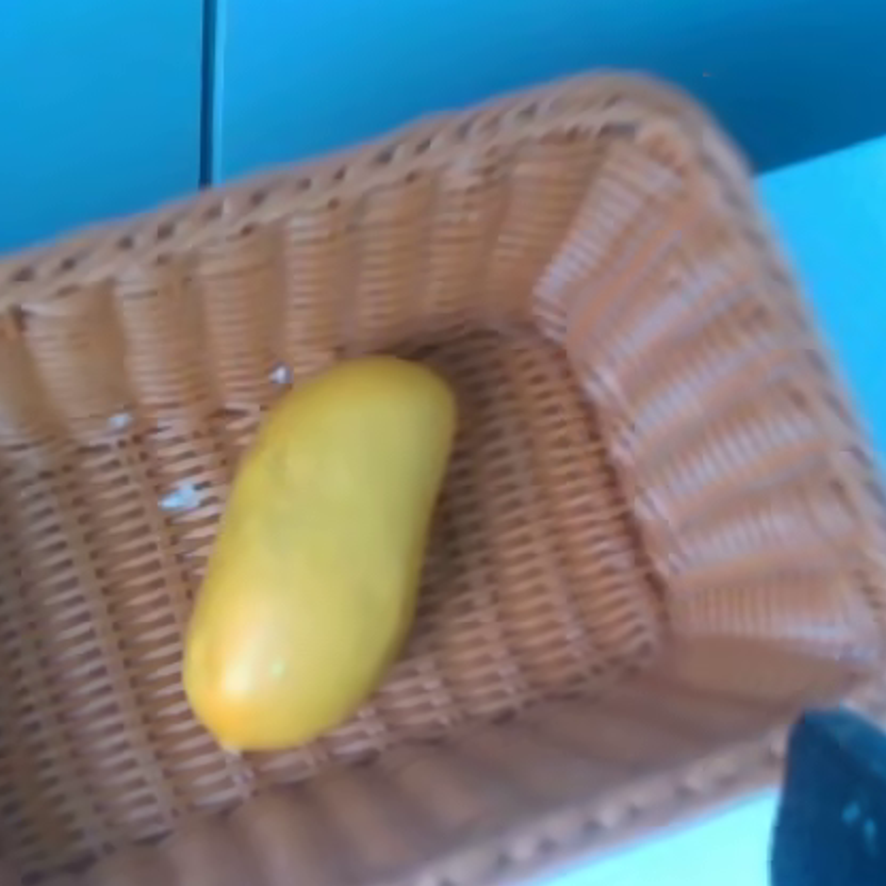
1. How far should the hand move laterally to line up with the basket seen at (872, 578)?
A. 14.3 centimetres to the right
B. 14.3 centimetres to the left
A. 14.3 centimetres to the right
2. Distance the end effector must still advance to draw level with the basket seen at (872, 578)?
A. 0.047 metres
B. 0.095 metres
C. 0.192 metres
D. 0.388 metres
C. 0.192 metres
